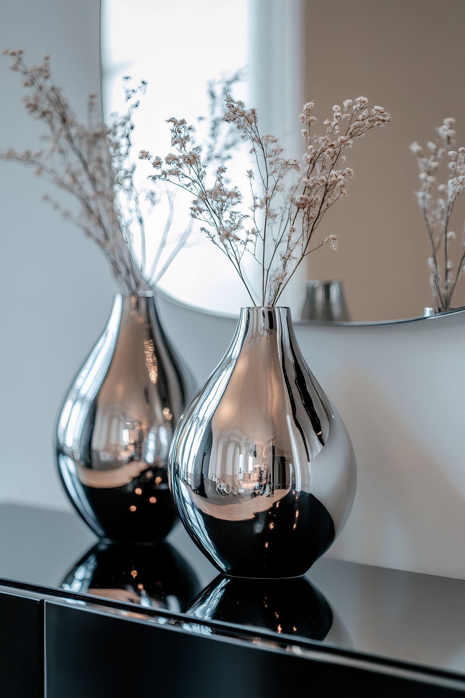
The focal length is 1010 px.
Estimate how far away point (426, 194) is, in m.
0.95
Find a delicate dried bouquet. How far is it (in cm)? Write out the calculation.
Pixel: (267, 188)
Edge pixels: (202, 228), (388, 119)
Apparent size = √((388 − 202)² + (228 − 119)²) = 216 px
Physical size ≈ 20.4 cm
Distance from the camera = focal length × physical size ÷ apparent size = 1010 × 20.4 ÷ 216 = 95.4 cm
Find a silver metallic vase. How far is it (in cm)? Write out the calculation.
Pixel: (262, 458)
Edge pixels: (262, 309), (264, 577)
Apparent size = √((264 − 262)² + (577 − 309)²) = 268 px
Physical size ≈ 24.0 cm
Distance from the camera = focal length × physical size ÷ apparent size = 1010 × 24.0 ÷ 268 = 90.4 cm
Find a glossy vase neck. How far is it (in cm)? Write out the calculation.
Pixel: (264, 322)
Edge pixels: (237, 323), (291, 322)
Apparent size = √((291 − 237)² + (323 − 322)²) = 54 px
Physical size ≈ 4.9 cm
Distance from the camera = focal length × physical size ÷ apparent size = 1010 × 4.9 ÷ 54 = 91.6 cm
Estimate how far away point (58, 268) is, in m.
1.20
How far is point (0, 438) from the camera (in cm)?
126.4
